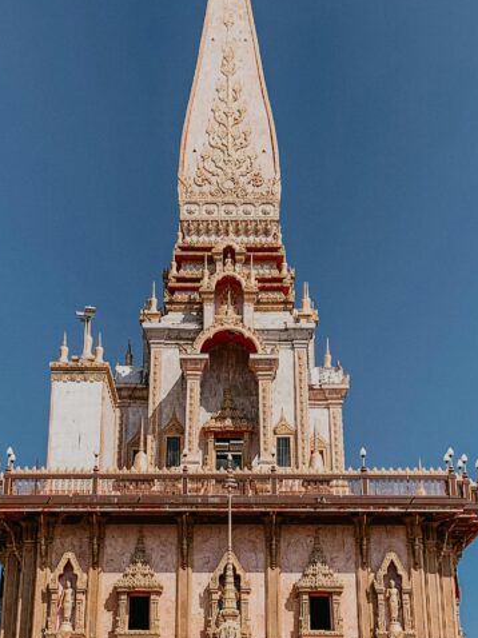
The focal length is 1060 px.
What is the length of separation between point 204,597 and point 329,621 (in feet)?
14.2

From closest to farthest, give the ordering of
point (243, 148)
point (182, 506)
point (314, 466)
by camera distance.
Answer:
point (182, 506) < point (314, 466) < point (243, 148)

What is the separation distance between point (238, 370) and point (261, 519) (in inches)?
409

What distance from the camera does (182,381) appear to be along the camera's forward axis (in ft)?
150

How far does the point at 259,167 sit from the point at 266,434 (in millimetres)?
16438

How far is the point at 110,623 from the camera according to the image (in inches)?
1385

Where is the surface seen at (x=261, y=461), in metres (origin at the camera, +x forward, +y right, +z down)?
(41.10, 0.86, 5.53)

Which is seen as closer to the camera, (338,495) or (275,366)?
(338,495)

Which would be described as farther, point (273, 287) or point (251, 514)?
point (273, 287)

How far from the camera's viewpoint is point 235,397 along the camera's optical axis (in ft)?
148

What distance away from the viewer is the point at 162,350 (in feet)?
153

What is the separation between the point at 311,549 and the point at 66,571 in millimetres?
8554

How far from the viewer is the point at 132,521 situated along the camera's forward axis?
36364 millimetres

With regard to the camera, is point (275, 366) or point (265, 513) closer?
point (265, 513)

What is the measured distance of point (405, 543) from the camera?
36.5 meters

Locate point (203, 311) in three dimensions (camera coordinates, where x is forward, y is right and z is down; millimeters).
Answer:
(46300, -1525, -272)

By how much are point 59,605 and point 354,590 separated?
1008cm

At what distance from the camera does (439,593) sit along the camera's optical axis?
36.4 m

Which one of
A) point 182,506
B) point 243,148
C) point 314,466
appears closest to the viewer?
point 182,506

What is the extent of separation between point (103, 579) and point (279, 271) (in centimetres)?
1926

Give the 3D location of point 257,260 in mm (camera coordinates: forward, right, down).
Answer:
(50706, 846, -2659)

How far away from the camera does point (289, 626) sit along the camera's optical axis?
1384 inches

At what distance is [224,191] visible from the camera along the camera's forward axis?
52994 mm
